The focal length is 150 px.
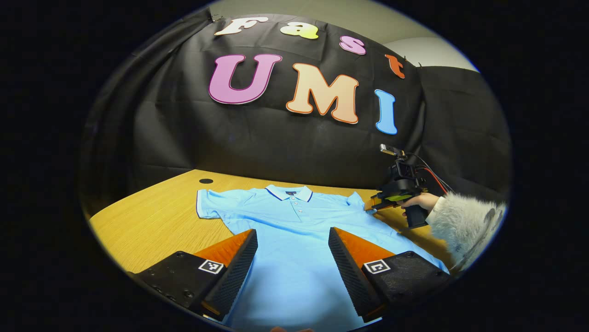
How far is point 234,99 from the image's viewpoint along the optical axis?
1.701 ft

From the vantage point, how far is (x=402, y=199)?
267 mm

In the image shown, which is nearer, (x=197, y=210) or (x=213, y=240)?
(x=213, y=240)

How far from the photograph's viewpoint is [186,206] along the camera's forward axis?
0.930 ft

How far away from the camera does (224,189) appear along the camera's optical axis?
436 mm

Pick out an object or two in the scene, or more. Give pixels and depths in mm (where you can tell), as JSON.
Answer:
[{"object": "fluffy white sleeve", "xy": [460, 224]}, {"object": "yellow wood-grain table", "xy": [152, 222]}, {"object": "light blue polo shirt", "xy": [294, 230], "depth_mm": 273}]

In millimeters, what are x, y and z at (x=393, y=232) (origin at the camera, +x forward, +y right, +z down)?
(272, 246, 176)

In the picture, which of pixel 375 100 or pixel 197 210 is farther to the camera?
pixel 375 100

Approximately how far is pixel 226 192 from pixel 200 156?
29.9 cm

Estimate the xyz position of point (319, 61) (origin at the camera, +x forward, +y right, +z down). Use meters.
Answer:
(0.524, 0.123, -0.597)

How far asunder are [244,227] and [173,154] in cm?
58.5

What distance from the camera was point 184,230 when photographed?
20.0 cm

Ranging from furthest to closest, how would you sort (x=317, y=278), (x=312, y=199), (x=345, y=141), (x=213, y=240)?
(x=345, y=141), (x=312, y=199), (x=213, y=240), (x=317, y=278)

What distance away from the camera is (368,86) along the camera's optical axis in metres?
0.568

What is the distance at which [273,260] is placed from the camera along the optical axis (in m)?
0.187

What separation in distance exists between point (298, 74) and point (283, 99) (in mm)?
168

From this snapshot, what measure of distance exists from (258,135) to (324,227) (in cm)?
45.9

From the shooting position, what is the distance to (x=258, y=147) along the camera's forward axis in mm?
583
